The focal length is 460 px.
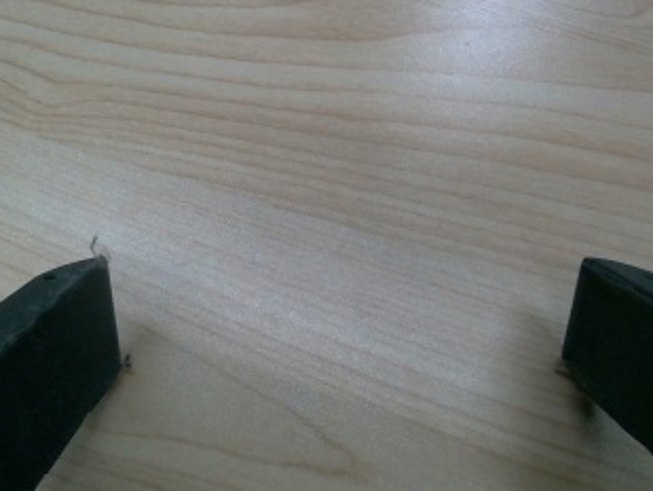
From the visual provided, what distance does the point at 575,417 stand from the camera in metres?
0.094

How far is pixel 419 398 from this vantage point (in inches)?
3.70

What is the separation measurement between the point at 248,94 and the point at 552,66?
0.294 ft

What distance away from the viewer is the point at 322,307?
10.1 cm

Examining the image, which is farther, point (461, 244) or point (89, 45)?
point (89, 45)

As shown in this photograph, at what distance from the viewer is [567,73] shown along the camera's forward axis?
0.137m

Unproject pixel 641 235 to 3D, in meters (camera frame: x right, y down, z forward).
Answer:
(0.075, -0.002, 0.114)

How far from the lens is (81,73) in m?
0.130

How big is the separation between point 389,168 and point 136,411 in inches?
3.21

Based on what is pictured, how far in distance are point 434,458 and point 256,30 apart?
0.414ft

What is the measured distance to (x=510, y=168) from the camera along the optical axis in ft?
0.397

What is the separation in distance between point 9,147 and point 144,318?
0.211ft

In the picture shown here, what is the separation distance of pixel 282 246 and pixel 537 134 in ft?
0.250

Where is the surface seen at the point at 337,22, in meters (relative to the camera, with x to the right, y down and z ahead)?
(0.003, -0.070, 0.144)

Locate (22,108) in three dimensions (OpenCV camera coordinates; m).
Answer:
(-0.085, -0.038, 0.123)

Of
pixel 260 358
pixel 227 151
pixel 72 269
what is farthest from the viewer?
pixel 227 151

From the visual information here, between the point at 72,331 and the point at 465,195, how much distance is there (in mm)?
92

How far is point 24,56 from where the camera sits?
132mm

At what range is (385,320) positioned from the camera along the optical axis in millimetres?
101

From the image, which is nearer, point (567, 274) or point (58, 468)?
point (58, 468)

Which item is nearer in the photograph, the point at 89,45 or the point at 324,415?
the point at 324,415

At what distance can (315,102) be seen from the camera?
12.8cm

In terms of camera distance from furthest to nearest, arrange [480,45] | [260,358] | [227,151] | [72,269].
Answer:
1. [480,45]
2. [227,151]
3. [260,358]
4. [72,269]
